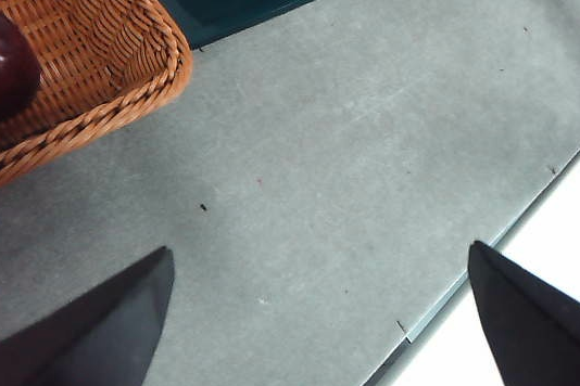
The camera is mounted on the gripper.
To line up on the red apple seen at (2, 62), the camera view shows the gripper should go up.
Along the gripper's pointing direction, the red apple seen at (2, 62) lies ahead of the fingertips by 14.6 cm.
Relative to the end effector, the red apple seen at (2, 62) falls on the left.
